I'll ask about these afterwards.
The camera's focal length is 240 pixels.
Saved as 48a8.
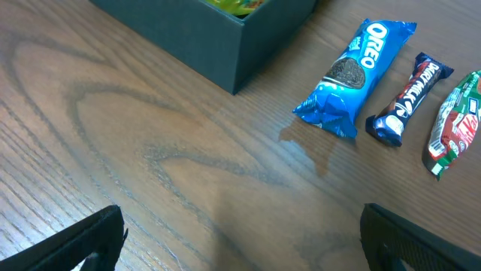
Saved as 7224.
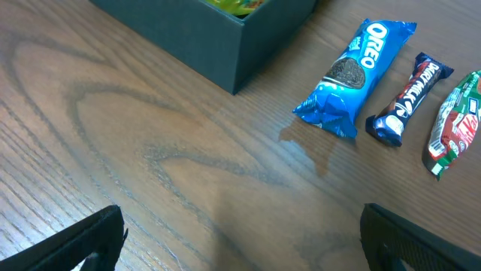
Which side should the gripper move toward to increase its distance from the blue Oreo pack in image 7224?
Left
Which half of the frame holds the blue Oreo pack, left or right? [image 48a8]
Right
